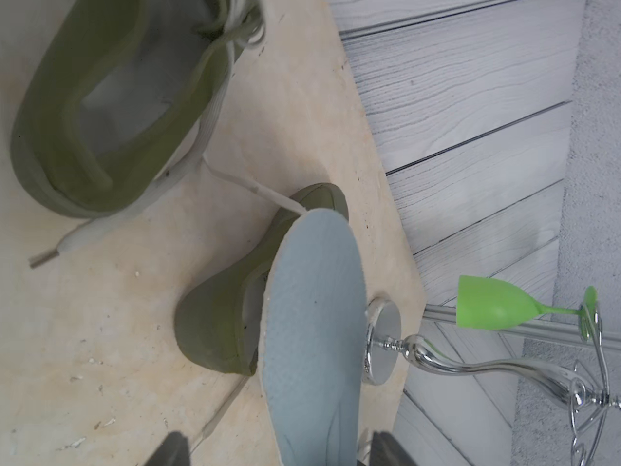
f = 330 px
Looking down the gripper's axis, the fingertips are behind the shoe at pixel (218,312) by 13.5 cm.
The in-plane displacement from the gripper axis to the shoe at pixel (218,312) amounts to 3.7 cm left and 5.5 cm down.
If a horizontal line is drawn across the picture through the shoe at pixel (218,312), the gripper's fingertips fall below it.
